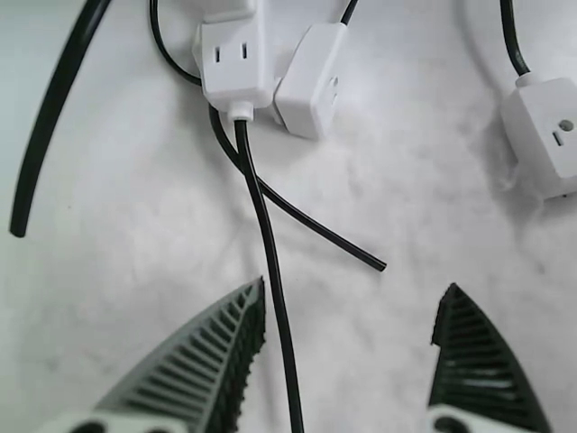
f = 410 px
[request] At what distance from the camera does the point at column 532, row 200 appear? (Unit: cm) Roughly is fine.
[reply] Somewhere near 17 cm.
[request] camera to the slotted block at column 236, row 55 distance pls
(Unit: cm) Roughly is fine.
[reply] Roughly 16 cm from the viewpoint.
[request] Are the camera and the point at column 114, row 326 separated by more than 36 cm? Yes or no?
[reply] No
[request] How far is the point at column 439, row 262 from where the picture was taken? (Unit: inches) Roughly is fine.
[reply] Estimated at 7 in.
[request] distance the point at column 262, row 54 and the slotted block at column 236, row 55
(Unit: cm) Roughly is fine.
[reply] They're about 1 cm apart.
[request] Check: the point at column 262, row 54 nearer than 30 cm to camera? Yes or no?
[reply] Yes
